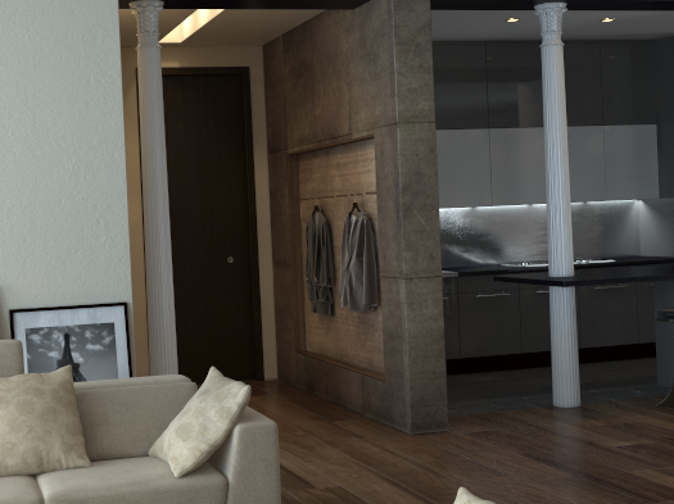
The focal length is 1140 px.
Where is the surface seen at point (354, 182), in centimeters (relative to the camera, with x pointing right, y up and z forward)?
(13, 51, 847)

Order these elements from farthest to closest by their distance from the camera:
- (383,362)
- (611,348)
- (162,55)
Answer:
(611,348), (162,55), (383,362)

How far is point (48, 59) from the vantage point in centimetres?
664

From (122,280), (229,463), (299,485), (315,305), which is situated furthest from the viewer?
(315,305)

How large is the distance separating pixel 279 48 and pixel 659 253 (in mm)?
4343

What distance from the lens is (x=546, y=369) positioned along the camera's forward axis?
33.7ft

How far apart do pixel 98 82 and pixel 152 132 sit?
25.1 inches

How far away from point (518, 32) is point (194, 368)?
4140 mm

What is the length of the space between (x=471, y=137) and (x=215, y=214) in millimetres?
2473

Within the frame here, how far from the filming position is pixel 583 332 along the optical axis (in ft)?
34.5

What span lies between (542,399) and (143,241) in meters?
3.59

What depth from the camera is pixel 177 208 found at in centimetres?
997

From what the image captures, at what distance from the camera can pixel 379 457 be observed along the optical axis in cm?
685

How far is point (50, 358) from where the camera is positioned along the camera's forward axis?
6607 millimetres

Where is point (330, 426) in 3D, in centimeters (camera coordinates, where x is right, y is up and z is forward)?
(-5, -120, 789)

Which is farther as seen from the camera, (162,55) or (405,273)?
(162,55)

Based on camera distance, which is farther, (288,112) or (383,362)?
(288,112)

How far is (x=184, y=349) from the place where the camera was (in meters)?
10.0

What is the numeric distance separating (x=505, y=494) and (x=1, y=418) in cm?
257

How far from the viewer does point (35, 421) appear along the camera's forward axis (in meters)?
4.90

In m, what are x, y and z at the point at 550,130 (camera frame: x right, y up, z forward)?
(1.52, 0.88, 8.31)

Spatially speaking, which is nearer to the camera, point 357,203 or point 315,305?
point 357,203

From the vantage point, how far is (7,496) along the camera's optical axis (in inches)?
178
